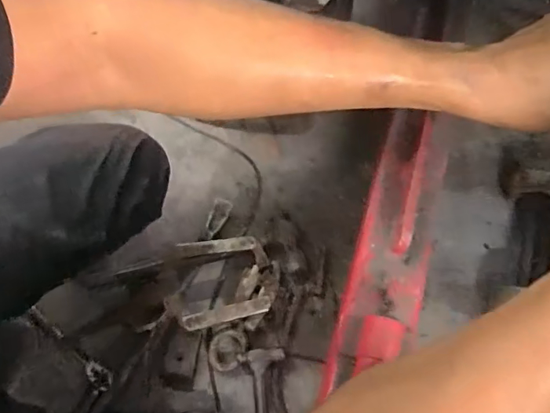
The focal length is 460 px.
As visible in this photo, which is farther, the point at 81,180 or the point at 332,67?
the point at 81,180

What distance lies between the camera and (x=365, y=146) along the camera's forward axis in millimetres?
905

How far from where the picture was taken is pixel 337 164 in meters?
0.907

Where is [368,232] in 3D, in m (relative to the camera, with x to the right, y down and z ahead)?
(0.136, 0.037, 0.669)

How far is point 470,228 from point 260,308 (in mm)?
408

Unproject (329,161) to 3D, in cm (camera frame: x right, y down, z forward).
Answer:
(10.7, -8.9, 91.0)

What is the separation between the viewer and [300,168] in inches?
35.76

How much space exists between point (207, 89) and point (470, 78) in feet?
0.552

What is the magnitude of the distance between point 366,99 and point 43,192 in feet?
1.413

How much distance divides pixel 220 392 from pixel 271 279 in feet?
0.646

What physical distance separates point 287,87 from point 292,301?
531 millimetres

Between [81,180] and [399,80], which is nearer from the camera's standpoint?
[399,80]

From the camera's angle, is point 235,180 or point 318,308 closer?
point 318,308

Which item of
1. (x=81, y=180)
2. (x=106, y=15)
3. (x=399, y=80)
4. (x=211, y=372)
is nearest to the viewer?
(x=106, y=15)

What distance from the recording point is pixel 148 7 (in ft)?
0.904

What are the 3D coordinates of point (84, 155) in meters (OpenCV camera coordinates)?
(-0.250, -0.067, 0.606)

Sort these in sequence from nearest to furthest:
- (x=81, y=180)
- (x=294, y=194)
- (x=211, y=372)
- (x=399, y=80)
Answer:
(x=399, y=80), (x=81, y=180), (x=211, y=372), (x=294, y=194)

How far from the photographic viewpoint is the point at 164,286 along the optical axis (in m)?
0.778

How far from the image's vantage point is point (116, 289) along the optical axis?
0.778 metres

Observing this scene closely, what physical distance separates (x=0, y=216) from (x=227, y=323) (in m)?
0.375

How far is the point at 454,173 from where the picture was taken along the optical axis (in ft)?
2.872

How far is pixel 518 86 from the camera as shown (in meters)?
0.281

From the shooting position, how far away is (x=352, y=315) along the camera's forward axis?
60.5 cm
